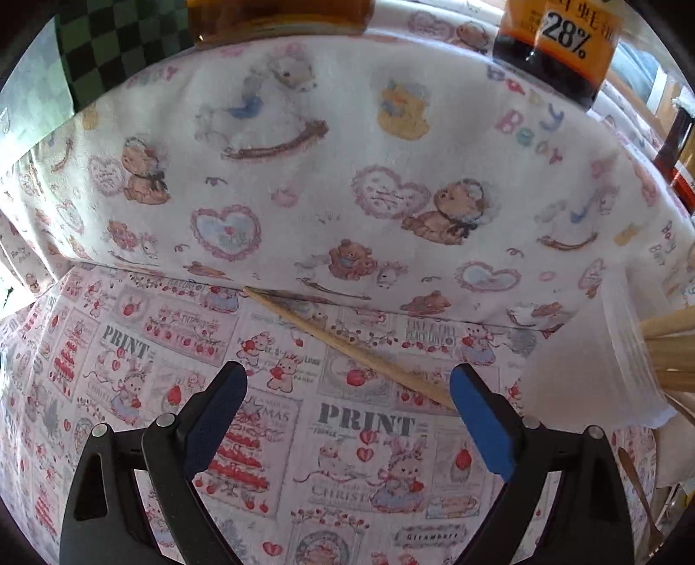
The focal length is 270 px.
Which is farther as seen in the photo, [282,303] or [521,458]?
[282,303]

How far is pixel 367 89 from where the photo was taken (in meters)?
0.060

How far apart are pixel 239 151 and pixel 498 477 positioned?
212 mm

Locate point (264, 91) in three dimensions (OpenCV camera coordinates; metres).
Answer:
(-0.025, -0.060, 0.062)

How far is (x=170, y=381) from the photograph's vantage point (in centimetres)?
13.3

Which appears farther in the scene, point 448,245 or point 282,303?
point 282,303

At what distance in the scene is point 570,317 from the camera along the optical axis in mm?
134

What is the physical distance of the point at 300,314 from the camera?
16.4 centimetres

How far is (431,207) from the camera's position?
9.5 cm

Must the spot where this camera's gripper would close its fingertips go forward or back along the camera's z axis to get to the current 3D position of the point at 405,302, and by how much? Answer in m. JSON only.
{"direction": "forward", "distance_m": 0.023}

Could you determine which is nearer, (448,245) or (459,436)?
(448,245)

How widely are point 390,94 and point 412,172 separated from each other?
0.029 m

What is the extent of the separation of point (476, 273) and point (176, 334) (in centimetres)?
18.5

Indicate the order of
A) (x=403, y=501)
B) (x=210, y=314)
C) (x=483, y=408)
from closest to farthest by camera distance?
(x=483, y=408)
(x=403, y=501)
(x=210, y=314)

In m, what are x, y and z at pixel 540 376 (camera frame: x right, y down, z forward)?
(0.125, 0.055, 0.132)

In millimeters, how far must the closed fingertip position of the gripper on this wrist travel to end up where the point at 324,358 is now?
26

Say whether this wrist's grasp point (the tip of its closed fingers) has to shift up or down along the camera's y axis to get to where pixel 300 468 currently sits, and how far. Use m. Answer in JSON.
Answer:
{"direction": "down", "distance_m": 0.059}

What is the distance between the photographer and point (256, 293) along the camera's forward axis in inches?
6.40

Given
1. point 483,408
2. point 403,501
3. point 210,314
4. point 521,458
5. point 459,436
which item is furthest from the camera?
point 210,314

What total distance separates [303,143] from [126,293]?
190 mm

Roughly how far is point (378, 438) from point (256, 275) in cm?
11.1

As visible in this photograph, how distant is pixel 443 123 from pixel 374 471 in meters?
0.157

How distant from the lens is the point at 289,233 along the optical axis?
0.371 ft

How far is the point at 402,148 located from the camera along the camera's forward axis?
7.6 centimetres

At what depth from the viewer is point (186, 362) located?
0.141 meters

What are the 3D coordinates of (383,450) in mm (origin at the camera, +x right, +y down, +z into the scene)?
(20, 87, 125)

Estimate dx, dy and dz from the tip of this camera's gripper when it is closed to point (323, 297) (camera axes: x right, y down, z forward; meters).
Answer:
(-0.012, -0.031, 0.022)
